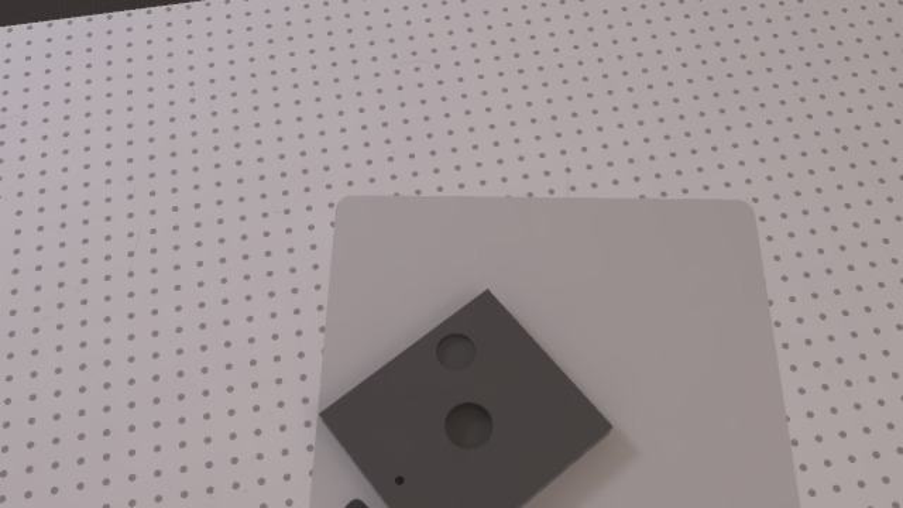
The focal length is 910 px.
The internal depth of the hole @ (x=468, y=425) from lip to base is 12mm.
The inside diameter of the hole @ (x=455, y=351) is 27mm.
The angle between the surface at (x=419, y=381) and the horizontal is 0°.
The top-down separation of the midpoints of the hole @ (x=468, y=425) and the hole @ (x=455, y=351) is 53mm.
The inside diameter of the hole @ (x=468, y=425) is 32mm.
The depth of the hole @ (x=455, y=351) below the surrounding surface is 5mm.
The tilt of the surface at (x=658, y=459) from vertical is 90°.
